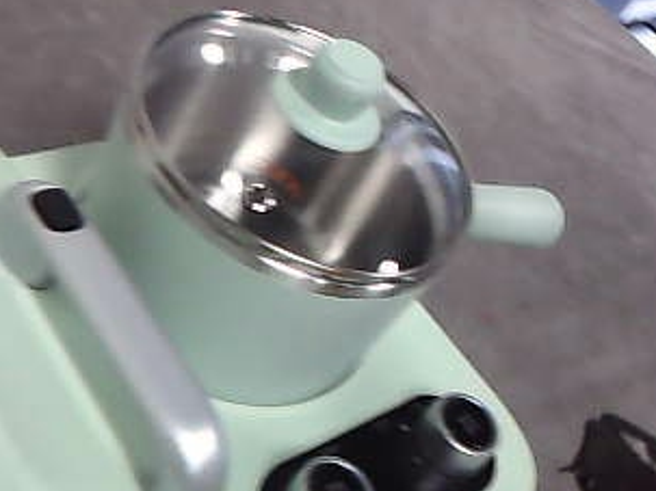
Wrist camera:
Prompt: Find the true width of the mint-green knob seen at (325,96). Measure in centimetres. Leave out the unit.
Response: 4.1

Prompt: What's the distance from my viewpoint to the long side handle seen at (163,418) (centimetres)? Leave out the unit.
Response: 32.0

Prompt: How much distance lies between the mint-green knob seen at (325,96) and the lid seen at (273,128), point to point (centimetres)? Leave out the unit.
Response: 2.7

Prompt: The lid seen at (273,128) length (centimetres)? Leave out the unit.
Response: 14.8

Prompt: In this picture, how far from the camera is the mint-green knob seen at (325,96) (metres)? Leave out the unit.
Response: 0.390

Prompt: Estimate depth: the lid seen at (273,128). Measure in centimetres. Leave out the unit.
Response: 40.3

